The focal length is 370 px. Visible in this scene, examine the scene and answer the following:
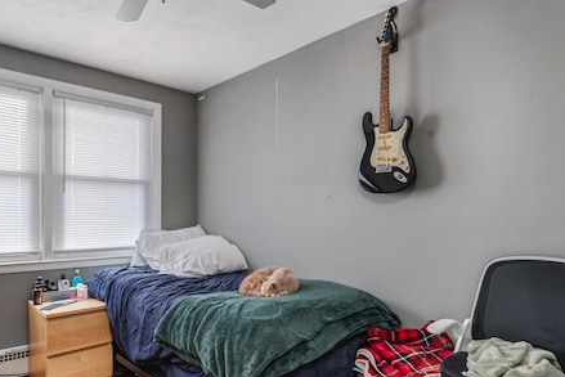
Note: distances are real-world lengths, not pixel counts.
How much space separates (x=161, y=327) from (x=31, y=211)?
5.44 feet

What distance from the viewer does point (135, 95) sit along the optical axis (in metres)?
3.39

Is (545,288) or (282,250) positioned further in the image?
(282,250)

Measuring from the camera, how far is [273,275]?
7.05ft

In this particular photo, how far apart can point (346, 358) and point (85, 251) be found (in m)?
2.33

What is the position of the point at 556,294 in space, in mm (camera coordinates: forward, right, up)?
(1659, 1170, -462)

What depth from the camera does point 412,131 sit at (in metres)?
2.24

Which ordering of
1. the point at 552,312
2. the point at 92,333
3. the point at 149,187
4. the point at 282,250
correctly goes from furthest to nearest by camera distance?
1. the point at 149,187
2. the point at 282,250
3. the point at 92,333
4. the point at 552,312

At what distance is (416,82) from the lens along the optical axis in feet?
7.40

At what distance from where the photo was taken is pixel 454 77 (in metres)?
2.12

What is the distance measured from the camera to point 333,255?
257 cm

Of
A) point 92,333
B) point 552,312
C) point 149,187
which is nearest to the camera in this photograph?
point 552,312

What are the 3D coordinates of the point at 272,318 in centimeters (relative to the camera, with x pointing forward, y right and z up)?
(167, -5, -61)

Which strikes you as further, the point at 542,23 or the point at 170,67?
the point at 170,67

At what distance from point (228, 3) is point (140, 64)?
121 cm

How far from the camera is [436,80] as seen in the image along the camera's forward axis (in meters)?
2.18

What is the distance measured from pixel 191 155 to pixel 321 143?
164cm

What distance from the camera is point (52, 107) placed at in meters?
2.86

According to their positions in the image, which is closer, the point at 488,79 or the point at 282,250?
the point at 488,79

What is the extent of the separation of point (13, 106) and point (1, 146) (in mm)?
318

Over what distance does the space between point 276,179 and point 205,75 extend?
1197 millimetres

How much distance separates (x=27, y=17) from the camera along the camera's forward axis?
232cm

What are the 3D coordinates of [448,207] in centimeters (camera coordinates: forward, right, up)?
(208, 89, -11)
